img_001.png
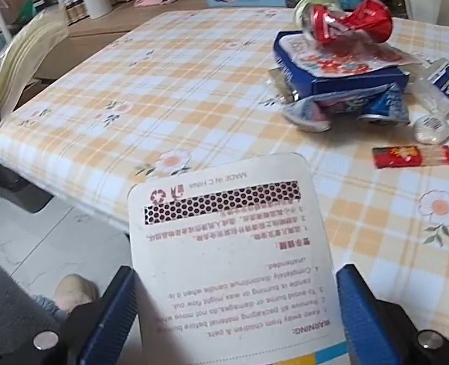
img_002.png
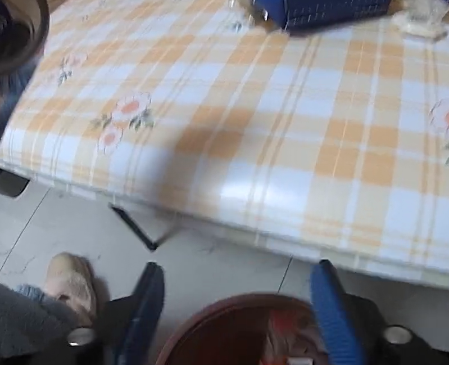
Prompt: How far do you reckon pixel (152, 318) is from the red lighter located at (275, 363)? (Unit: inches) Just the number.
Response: 21.4

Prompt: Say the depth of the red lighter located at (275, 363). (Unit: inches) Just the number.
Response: 21.7

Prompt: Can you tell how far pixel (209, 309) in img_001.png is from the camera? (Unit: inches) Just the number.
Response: 4.1

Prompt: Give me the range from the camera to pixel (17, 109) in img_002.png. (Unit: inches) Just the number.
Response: 15.0

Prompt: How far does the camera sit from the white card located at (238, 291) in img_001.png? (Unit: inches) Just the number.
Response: 4.2

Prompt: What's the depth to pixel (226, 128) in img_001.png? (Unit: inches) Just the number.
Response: 15.4

